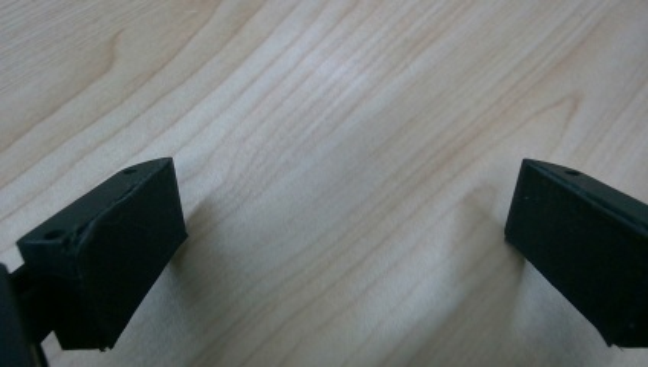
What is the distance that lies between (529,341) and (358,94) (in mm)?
89

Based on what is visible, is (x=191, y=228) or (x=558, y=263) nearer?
(x=558, y=263)

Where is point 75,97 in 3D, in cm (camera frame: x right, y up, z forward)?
(-8.5, 3.0, 11.2)

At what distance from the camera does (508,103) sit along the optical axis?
0.115 m

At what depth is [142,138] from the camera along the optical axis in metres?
0.107

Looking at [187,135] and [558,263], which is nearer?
[558,263]

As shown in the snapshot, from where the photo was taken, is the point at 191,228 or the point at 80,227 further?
the point at 191,228

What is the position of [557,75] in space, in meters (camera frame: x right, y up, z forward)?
(0.084, 0.039, 0.119)

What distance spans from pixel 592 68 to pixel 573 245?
0.293 ft

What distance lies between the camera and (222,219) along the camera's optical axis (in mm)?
99

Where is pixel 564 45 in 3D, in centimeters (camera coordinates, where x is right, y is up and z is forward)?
(9.1, 5.2, 12.4)

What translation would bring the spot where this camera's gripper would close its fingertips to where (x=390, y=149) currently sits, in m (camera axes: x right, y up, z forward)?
(0.017, 0.007, 0.000)

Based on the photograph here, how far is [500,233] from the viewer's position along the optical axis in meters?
0.099

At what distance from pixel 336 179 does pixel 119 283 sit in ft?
0.207

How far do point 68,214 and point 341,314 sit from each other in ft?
0.221

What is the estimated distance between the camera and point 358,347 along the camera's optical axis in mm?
89

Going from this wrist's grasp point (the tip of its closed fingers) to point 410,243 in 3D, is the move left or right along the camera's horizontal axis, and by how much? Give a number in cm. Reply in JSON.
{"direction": "right", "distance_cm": 2.1}

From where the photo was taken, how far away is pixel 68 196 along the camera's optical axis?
3.95 inches

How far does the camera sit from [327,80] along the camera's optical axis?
11.6 centimetres

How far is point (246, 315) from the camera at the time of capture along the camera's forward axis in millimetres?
90

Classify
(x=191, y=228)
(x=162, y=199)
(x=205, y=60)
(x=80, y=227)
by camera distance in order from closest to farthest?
(x=80, y=227), (x=162, y=199), (x=191, y=228), (x=205, y=60)

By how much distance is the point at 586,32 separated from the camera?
4.98 inches

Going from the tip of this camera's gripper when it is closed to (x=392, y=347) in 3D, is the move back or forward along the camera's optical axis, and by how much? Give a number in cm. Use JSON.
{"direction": "back", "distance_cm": 1.8}

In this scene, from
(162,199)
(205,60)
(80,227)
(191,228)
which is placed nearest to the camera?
(80,227)

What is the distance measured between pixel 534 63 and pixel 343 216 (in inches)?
3.62

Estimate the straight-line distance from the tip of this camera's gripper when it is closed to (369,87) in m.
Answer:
0.032

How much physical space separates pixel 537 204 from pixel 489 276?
28 mm
